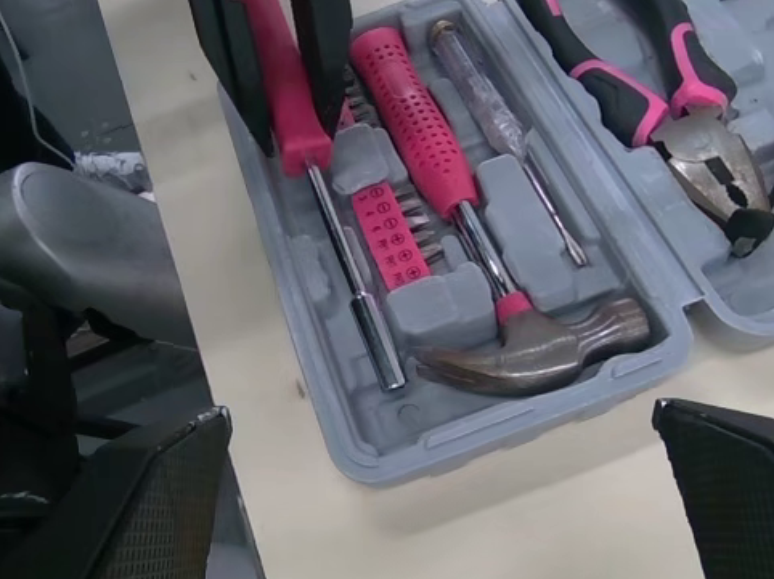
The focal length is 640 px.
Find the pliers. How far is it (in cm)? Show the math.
Position in the image: (708, 157)
Edges: (614, 134), (711, 61)
Size in the image = sqrt((711 - 614)^2 + (134 - 61)^2) = 121 px
Real size: about 4.6 cm
Depth = focal length * real size / size in the image = 640 * 4.6 / 121 = 24.3 cm
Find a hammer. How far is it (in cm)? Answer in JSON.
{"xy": [545, 353], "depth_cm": 20.0}
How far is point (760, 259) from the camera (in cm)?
21.8
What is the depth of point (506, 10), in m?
0.269
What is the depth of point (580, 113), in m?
0.239
